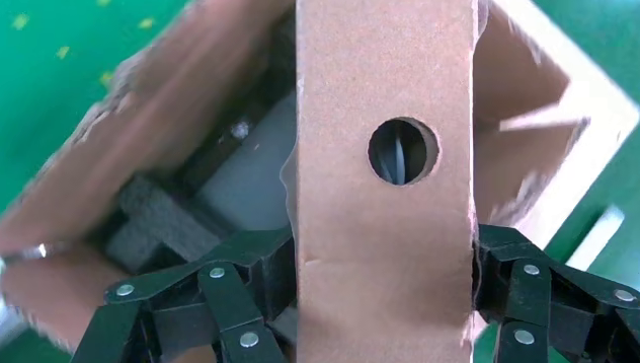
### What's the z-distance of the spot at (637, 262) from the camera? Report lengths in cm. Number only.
60.8

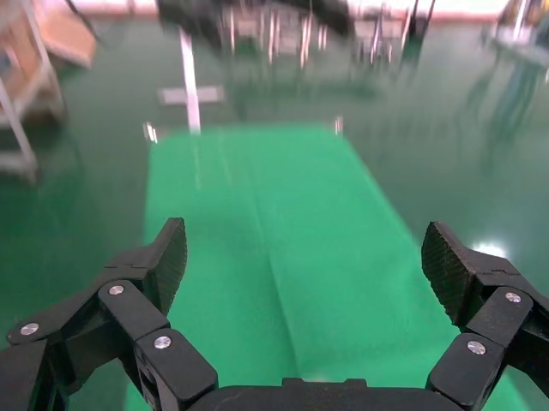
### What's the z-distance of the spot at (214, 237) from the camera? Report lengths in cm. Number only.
80.3

